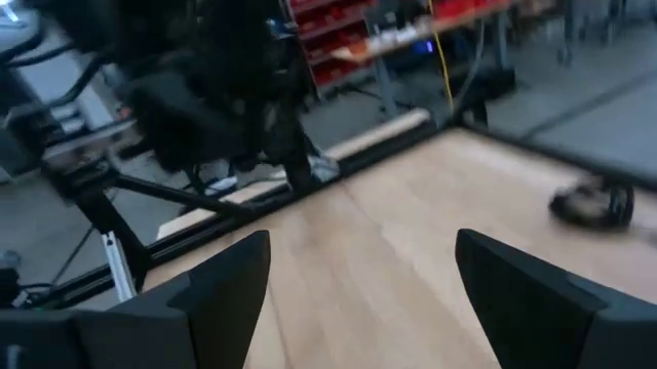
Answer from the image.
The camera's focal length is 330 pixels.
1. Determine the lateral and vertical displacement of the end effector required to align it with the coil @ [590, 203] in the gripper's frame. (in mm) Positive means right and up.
(312, -106)
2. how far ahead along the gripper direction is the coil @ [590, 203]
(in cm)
27.9
